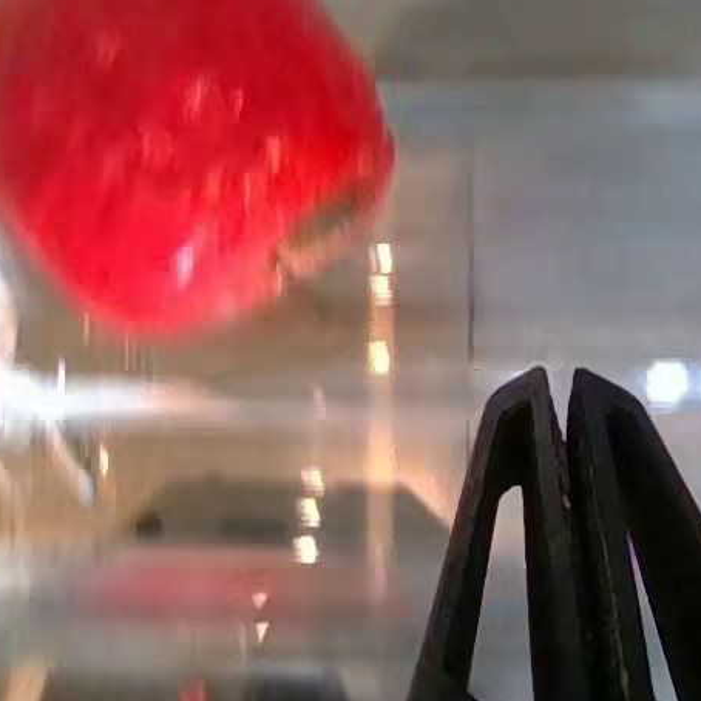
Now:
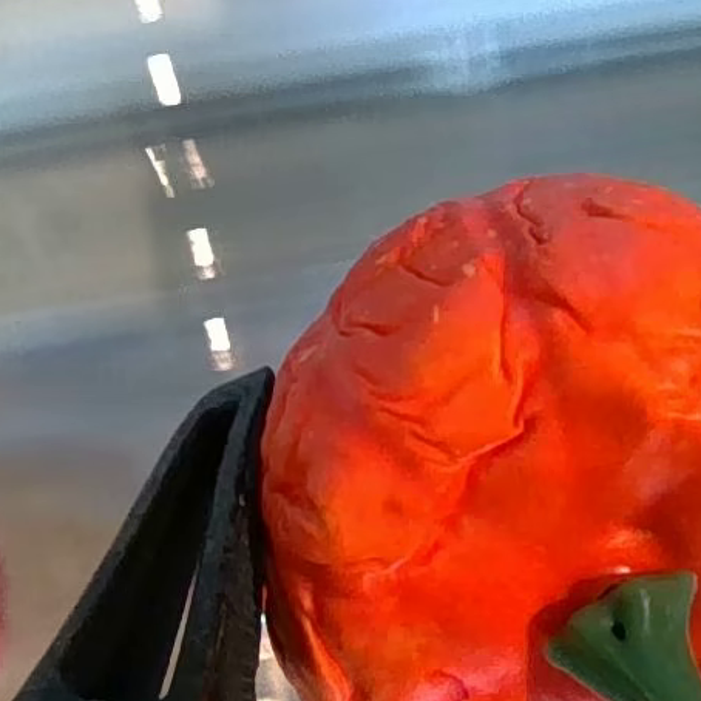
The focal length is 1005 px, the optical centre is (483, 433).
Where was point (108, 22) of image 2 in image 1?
out of view
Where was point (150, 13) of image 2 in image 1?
out of view
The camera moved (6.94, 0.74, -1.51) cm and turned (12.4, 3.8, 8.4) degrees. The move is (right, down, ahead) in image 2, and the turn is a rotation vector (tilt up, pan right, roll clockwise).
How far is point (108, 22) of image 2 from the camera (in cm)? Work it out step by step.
Same point in image 1: out of view, so can't triangulate
Estimated depth ≈ 30.2 cm
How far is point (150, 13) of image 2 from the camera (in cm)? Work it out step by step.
Same point in image 1: out of view, so can't triangulate
Estimated depth ≈ 30.2 cm
